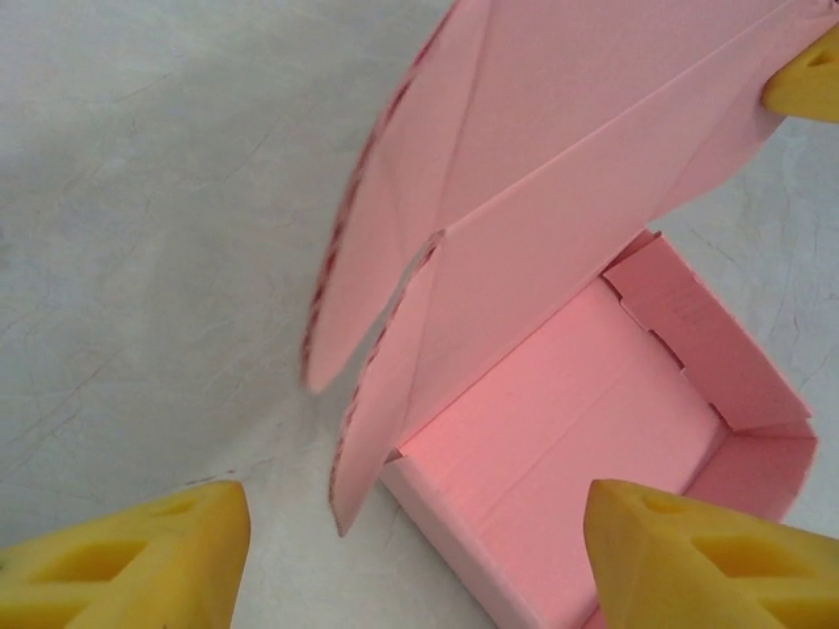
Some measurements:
**Question:** In camera depth, does carrying the lid at [650, 121] to the paper box at [552, 354] take it farther from the lens or closer to the lens?
A. farther
B. closer
**Answer:** A. farther

**Question:** In which direction, left or right, would the lid at [650, 121] need to slide to be horizontally centred in this wrist-camera image?
A. right
B. left
**Answer:** B. left

**Question:** which way does the lid at [650, 121] move in the image to get to the paper box at [552, 354], up or down?
A. down
B. up
**Answer:** A. down

**Question:** Does the paper box at [552, 354] have to move left or right to be centred horizontally in the picture?
A. left
B. right
**Answer:** A. left

